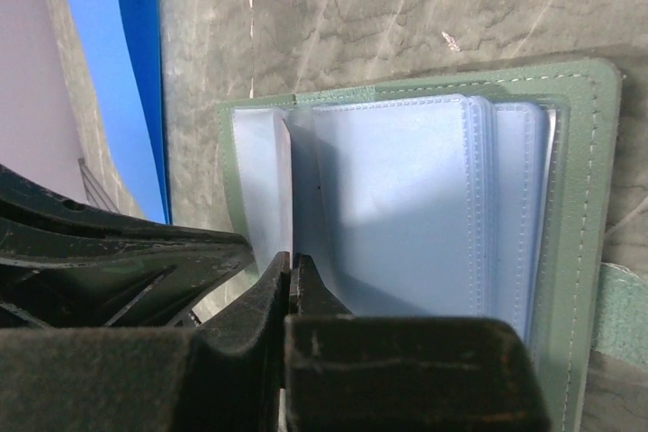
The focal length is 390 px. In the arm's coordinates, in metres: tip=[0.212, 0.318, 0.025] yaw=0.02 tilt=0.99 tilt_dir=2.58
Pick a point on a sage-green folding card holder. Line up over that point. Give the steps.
Sage-green folding card holder: pixel (572, 87)
Spot straight below the gripper: (319, 254)
Offset right in the image ≈ 0.073 m
Offset up in the image ≈ 0.069 m
Image right, in the arm's axes = (cos(yaw), sin(yaw)) = (cos(0.02), sin(0.02)) = (1.000, 0.020)
Image up, in the arm's axes = (-sin(yaw), cos(yaw)) = (-0.020, 1.000)
Move = offset right × image right + offset up × image up = 0.073 × (1.000, 0.020) + 0.069 × (-0.020, 1.000) = (0.072, 0.070) m
New position = tip + move = (0.212, 0.318) + (0.072, 0.070) = (0.284, 0.388) m
Distance to move = √(0.072² + 0.070²) = 0.100 m
Lined up before moving (within 0.02 m)? 0.100 ≥ 0.02, so no
